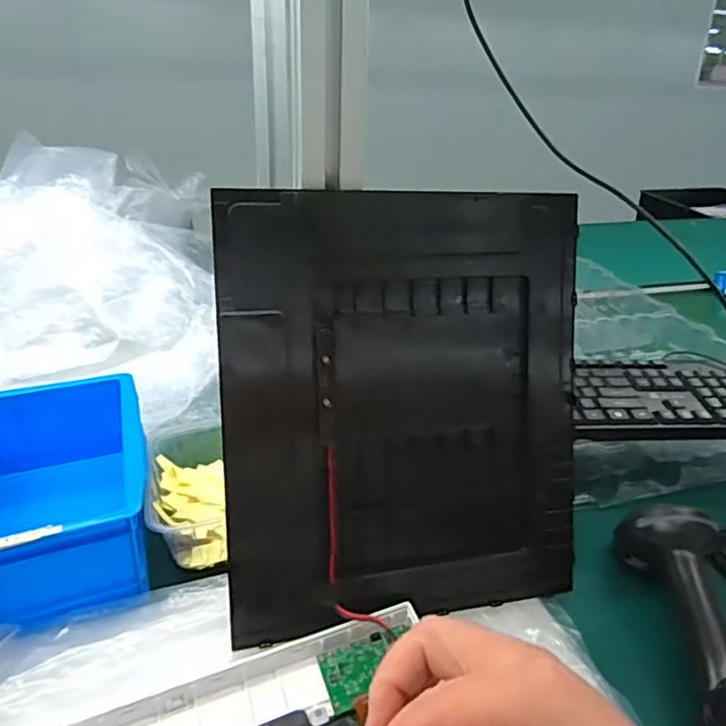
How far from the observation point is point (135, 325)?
0.762m

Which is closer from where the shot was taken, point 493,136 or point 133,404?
point 133,404

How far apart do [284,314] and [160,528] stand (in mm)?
205

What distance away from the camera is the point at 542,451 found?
1.425 ft

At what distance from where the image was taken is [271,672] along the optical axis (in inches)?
15.99

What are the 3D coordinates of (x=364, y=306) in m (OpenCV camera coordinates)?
(0.002, -0.037, 0.386)

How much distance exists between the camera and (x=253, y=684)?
40.0 centimetres

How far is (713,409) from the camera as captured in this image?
0.555 meters

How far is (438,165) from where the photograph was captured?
78.5 centimetres

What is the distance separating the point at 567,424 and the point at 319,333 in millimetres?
197

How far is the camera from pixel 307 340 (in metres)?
0.380

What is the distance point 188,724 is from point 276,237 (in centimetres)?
28.8

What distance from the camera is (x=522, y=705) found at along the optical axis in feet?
0.617

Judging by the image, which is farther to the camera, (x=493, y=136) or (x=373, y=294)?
(x=493, y=136)

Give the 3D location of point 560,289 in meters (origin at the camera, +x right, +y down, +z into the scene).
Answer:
(0.141, -0.053, 0.415)

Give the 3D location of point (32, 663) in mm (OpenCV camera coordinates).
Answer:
(-202, 183, 415)

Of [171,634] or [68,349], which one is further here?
[68,349]

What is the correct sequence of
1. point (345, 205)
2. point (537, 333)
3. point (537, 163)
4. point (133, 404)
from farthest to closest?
point (537, 163) → point (133, 404) → point (537, 333) → point (345, 205)

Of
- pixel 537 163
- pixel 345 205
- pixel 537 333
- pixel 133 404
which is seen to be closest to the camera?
pixel 345 205

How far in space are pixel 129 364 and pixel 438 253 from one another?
0.496 metres

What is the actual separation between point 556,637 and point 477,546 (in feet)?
0.257

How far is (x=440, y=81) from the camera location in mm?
719

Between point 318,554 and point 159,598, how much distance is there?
127mm
